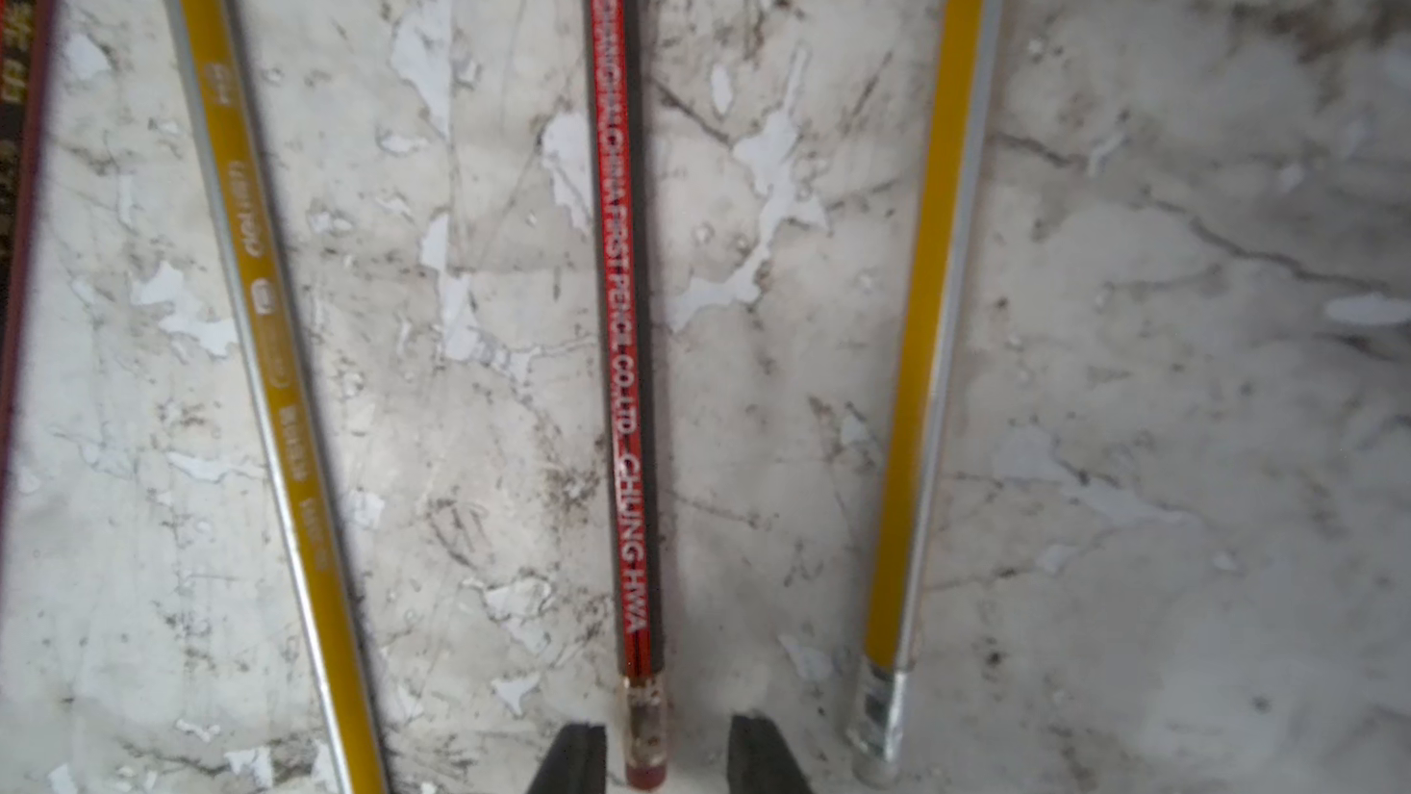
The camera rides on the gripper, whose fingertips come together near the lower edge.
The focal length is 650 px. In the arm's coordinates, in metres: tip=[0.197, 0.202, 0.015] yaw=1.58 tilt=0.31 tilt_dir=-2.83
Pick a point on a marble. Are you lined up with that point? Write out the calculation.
Marble: at (1237, 730)
Where the gripper would land: (656, 741)
Gap right in the image ≈ 0.086 m
Gap up in the image ≈ 0.004 m
Image right, in the arm's axes = (cos(yaw), sin(yaw)) = (cos(1.58), sin(1.58)) = (-0.009, 1.000)
Image up, in the arm's axes = (-sin(yaw), cos(yaw)) = (-1.000, -0.009)
Move = gap right × image right + gap up × image up = 0.086 × (-0.009, 1.000) + 0.004 × (-1.000, -0.009) = (-0.005, 0.086) m
Goal = tip + move = (0.197, 0.202) + (-0.005, 0.086) = (0.192, 0.288) m
Distance to move = √((-0.005)² + 0.086²) = 0.086 m
Lined up (within 0.02 m)? 0.086 ≥ 0.02, so no
